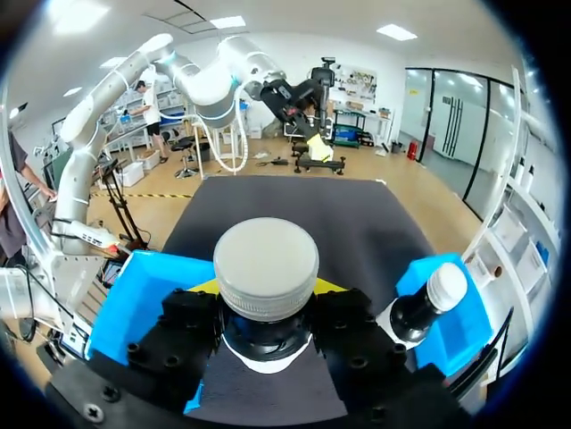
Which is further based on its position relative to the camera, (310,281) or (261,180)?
(261,180)

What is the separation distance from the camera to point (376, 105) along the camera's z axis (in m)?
3.551

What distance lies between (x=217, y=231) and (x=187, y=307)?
1.217 feet

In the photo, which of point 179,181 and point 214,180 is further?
point 179,181

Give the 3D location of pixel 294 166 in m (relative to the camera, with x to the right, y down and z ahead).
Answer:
(0.282, -0.615, 2.677)

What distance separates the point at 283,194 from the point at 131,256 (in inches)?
17.03

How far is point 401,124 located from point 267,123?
347.8 centimetres

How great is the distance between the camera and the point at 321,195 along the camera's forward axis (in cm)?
56.4

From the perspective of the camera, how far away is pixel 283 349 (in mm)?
81

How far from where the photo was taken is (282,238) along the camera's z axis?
0.080 m

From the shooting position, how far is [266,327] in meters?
0.075

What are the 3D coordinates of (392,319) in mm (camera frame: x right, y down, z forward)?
(118, 111, 139)

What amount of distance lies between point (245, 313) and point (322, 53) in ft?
14.878

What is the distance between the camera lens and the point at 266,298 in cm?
6.3

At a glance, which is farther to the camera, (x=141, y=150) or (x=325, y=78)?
(x=141, y=150)

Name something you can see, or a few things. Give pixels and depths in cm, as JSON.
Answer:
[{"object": "cap", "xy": [267, 266], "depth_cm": 7.0}]

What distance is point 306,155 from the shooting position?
8.466ft

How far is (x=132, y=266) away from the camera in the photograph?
248 millimetres
